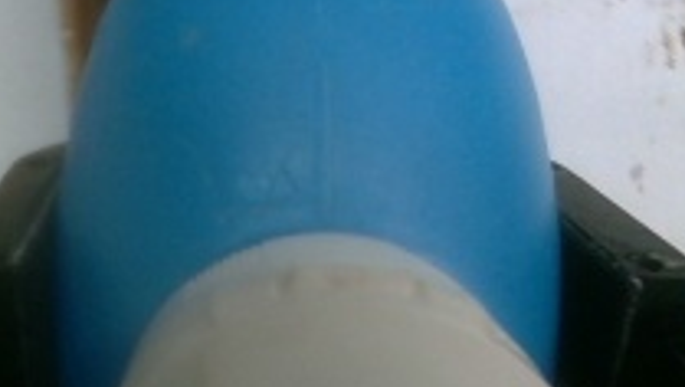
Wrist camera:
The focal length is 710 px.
Judging from the image, how far is the bottle at pixel column 313, row 106 from pixel column 657, row 218? -> 43.3 cm
How far away from the viewer does the bottle at pixel column 313, row 106 sit? -> 7.3 cm
Work out how far pixel column 260, row 182 is from the camera's viewpoint. -> 7.1 cm
